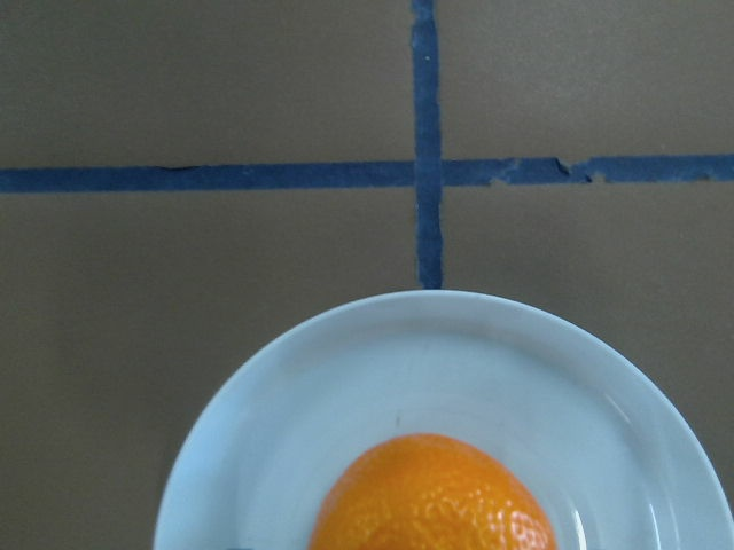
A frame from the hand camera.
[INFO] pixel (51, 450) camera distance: 7.9 in
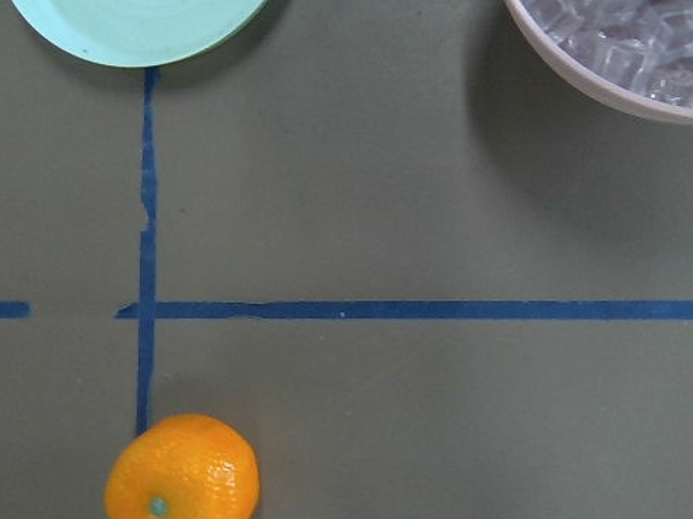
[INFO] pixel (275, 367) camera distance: 15.0 in
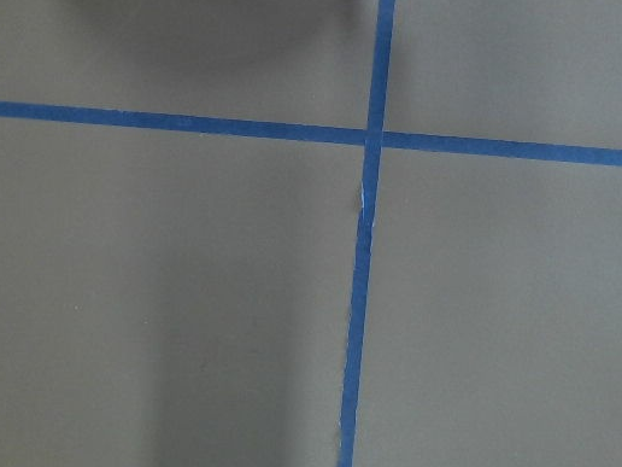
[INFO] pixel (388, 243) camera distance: 13.6 in
